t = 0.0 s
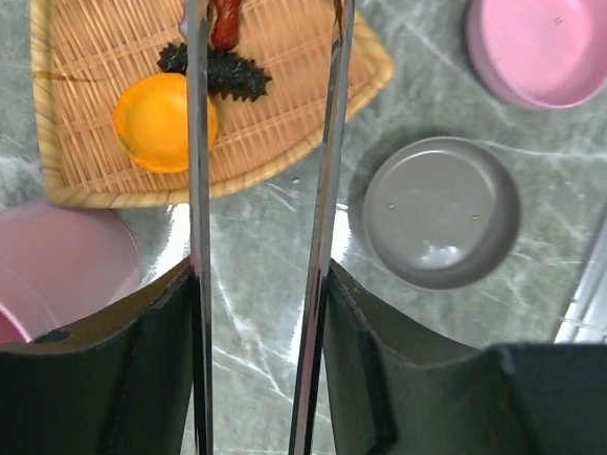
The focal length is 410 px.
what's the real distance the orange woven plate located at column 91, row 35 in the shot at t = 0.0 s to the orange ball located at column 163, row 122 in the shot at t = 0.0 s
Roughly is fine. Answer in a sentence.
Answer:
Measured point to point, the orange woven plate located at column 91, row 35 in the shot at t = 0.0 s and the orange ball located at column 163, row 122 in the shot at t = 0.0 s are 7 cm apart.
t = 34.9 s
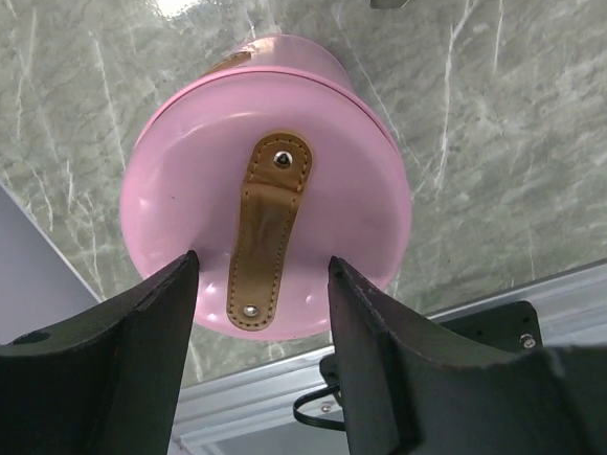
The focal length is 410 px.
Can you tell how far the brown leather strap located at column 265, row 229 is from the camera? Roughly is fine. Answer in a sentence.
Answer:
Along the camera's viewing axis, the brown leather strap located at column 265, row 229 is 13 cm out.
